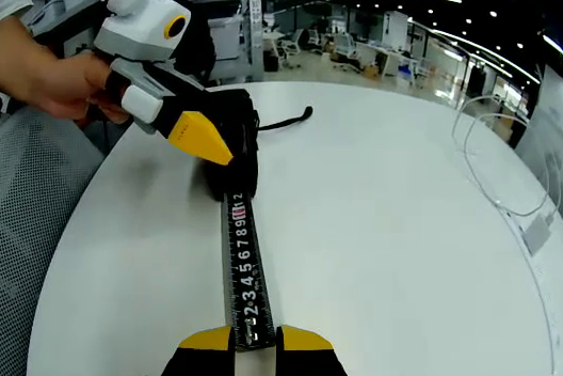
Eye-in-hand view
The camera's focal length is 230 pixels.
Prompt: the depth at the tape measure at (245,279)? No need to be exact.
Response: Close to 13 centimeters.

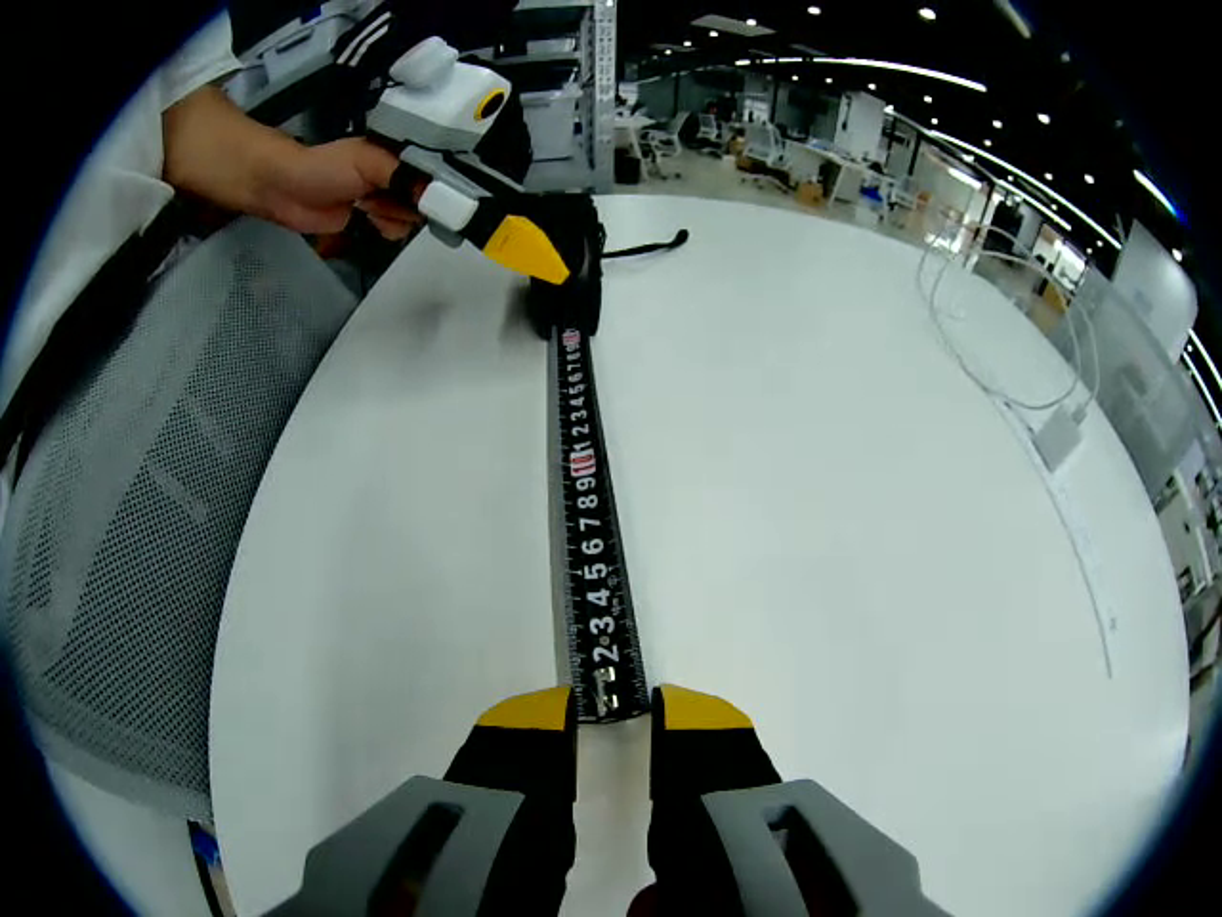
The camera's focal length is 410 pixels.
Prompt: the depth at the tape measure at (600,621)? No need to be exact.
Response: Close to 12 centimeters.

